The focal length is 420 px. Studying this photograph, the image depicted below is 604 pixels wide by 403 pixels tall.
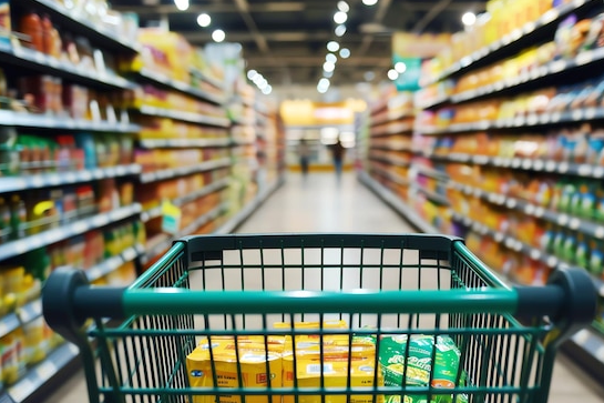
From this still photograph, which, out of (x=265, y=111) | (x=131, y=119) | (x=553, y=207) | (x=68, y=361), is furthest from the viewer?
(x=265, y=111)

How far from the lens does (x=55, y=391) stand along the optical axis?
223 centimetres

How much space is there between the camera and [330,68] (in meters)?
16.3

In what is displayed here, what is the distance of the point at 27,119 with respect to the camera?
6.75ft

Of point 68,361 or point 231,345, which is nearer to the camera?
point 231,345

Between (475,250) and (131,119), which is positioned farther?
(475,250)

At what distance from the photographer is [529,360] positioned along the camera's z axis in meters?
0.67

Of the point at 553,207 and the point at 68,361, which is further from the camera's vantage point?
the point at 553,207

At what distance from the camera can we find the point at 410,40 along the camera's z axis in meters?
8.75

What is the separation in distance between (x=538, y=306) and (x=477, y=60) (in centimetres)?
394

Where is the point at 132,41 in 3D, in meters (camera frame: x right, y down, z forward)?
(-1.23, -1.16, 3.10)

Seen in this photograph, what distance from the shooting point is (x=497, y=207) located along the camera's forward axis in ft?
12.9

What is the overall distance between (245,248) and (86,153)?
79.9 inches

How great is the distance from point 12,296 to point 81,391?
598 millimetres

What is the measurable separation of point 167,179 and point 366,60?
12458mm

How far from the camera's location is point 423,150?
20.3 feet

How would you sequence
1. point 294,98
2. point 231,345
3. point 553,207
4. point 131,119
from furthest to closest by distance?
1. point 294,98
2. point 131,119
3. point 553,207
4. point 231,345

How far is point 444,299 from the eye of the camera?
62 centimetres

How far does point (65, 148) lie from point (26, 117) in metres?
0.46

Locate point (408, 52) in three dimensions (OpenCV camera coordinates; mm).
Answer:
(2226, -3105, 8685)

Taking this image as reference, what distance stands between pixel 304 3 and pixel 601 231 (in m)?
8.22

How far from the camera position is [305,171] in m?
16.0

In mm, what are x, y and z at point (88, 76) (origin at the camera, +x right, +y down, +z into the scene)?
(-1282, -753, 2571)
